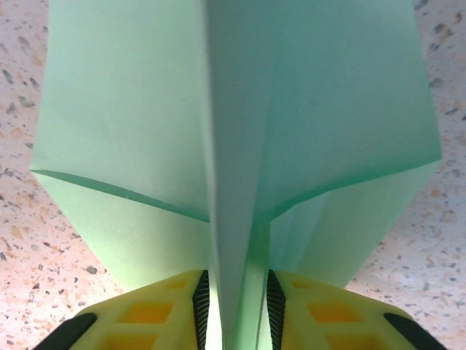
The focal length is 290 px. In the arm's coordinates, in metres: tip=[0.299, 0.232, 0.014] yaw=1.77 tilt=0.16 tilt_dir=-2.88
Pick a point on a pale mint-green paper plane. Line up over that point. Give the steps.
Pale mint-green paper plane: pixel (237, 138)
Spot straight below the gripper: (238, 276)
Error right in the picture ~ 0.000 m
Error up in the picture ~ 0.047 m
Picture right, in the arm's axes = (cos(yaw), sin(yaw)) = (cos(1.77), sin(1.77)) = (-0.198, 0.980)
Picture up, in the arm's axes = (-sin(yaw), cos(yaw)) = (-0.980, -0.198)
Move = error right * picture right + error up * picture up = 0.000 * (-0.198, 0.980) + 0.047 * (-0.980, -0.198) = (-0.046, -0.009) m
New position = tip + move = (0.299, 0.232) + (-0.046, -0.009) = (0.253, 0.223) m
Distance to move = sqrt((-0.046)**2 + (-0.009)**2) = 0.047 m
Lined up before the move (within 0.02 m)? 0.047 >= 0.02, so no
